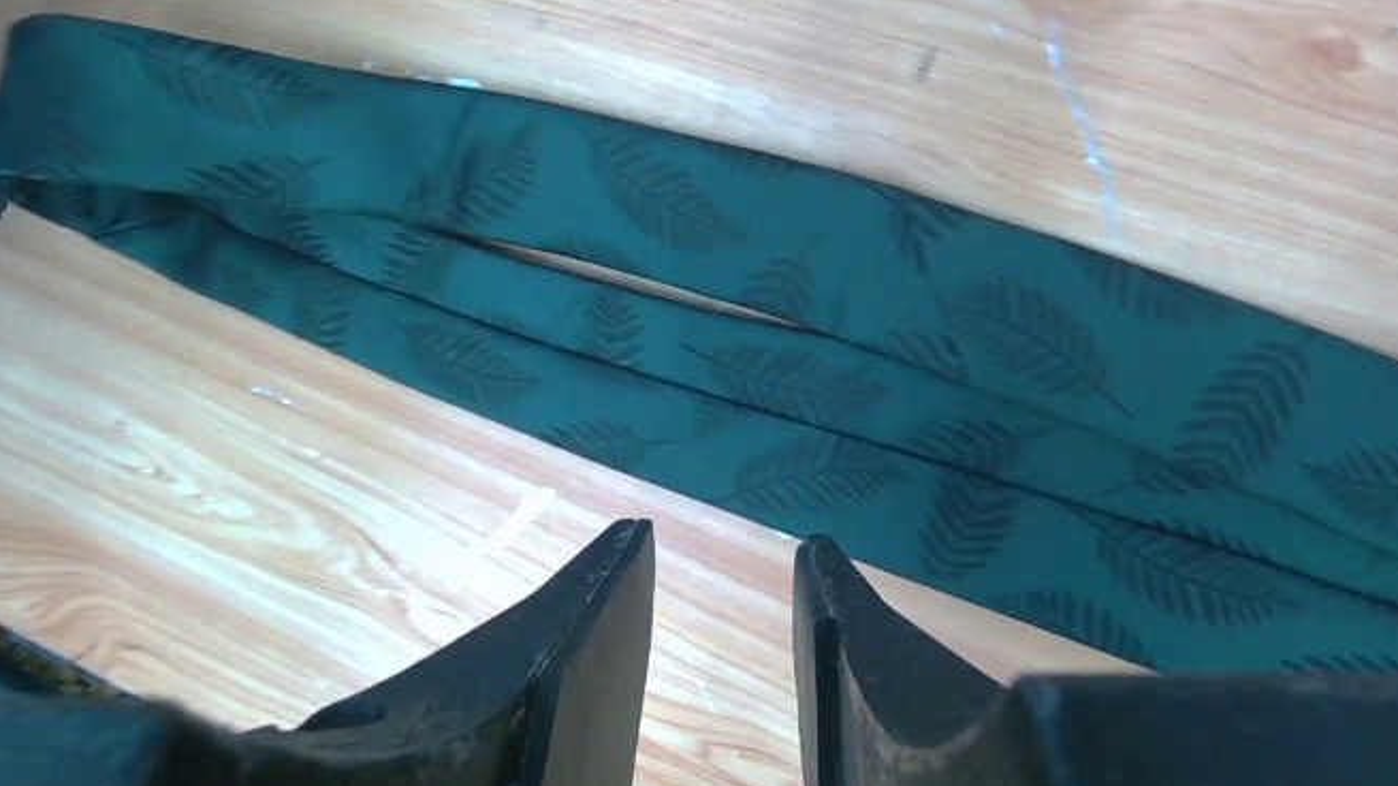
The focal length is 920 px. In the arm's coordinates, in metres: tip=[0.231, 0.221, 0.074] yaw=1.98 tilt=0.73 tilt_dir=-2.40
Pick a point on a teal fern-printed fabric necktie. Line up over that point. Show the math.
Teal fern-printed fabric necktie: pixel (1093, 447)
Where the gripper would land: (803, 467)
Gap right in the image: about 0.060 m
Gap up in the image: about 0.008 m
Image right, in the arm's axes = (cos(yaw), sin(yaw)) = (cos(1.98), sin(1.98)) = (-0.398, 0.917)
Image up, in the arm's axes = (-sin(yaw), cos(yaw)) = (-0.917, -0.398)
Move = gap right * image right + gap up * image up = 0.060 * (-0.398, 0.917) + 0.008 * (-0.917, -0.398) = (-0.031, 0.052) m
Target = tip + move = (0.231, 0.221) + (-0.031, 0.052) = (0.200, 0.273) m
Distance to move = sqrt((-0.031)^2 + 0.052^2) = 0.061 m
Already lined up (within 0.02 m)? 0.061 >= 0.02, so no
